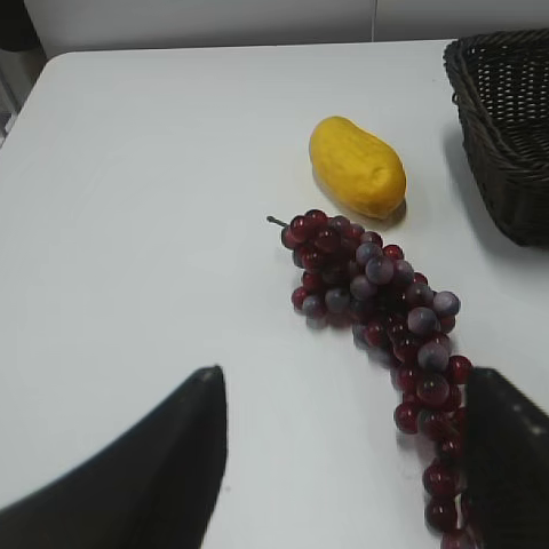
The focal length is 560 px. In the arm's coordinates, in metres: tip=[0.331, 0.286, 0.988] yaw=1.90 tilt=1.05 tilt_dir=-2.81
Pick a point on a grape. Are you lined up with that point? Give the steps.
Grape: at (383, 310)
Where the gripper would land if lowered straight down: below the image
Offset right in the image ~ 0.030 m
Offset up in the image ~ 0.163 m
Image right, in the arm's axes = (cos(yaw), sin(yaw)) = (cos(1.90), sin(1.90)) = (-0.323, 0.946)
Image up, in the arm's axes = (-sin(yaw), cos(yaw)) = (-0.946, -0.323)
Move = offset right * image right + offset up * image up = 0.030 * (-0.323, 0.946) + 0.163 * (-0.946, -0.323) = (-0.164, -0.024) m
Goal = tip + move = (0.331, 0.286) + (-0.164, -0.024) = (0.167, 0.262) m
Length of the move = sqrt((-0.164)**2 + (-0.024)**2) = 0.166 m
Lined up (within 0.02 m)? 0.166 >= 0.02, so no
